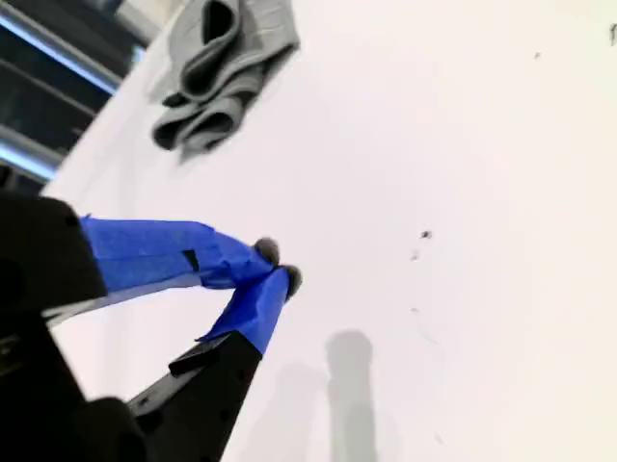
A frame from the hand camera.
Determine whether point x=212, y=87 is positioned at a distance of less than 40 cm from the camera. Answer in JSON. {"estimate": true}
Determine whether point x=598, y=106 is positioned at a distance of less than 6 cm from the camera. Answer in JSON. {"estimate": false}
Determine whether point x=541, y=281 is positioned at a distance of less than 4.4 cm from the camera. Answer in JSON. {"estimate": false}
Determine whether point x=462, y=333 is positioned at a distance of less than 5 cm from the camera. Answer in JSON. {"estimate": false}
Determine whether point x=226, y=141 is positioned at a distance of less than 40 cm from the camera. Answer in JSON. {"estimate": true}
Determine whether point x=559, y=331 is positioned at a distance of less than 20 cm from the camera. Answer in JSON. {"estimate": true}
